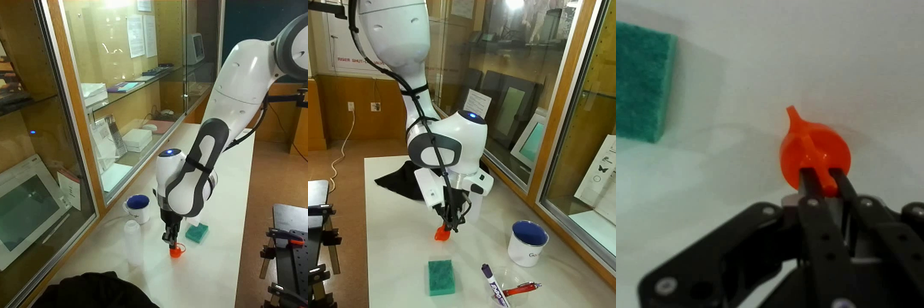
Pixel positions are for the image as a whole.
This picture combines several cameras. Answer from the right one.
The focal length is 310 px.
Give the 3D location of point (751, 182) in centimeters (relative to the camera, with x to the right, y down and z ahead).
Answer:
(-1.3, 2.0, 21.6)

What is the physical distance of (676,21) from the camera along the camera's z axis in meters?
0.180

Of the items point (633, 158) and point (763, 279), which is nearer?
point (763, 279)

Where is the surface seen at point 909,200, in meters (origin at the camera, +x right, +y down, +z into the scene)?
(0.103, 0.035, 0.236)

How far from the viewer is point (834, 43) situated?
0.639 feet

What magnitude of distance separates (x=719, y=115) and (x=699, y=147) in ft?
0.082

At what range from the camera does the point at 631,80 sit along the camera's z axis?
16.7 cm

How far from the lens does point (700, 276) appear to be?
8.7 cm

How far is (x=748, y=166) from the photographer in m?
0.212

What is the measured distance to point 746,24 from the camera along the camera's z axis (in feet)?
0.608

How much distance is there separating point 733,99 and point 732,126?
17 mm

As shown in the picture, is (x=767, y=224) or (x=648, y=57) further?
(x=648, y=57)

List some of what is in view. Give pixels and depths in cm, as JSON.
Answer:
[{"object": "lid", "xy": [815, 149], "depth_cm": 17.9}]

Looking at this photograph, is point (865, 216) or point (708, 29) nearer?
point (865, 216)

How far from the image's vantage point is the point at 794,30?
0.190 m

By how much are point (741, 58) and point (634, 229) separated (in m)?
0.136

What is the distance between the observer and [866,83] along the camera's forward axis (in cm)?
20.5

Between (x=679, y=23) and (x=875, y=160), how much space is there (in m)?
0.156
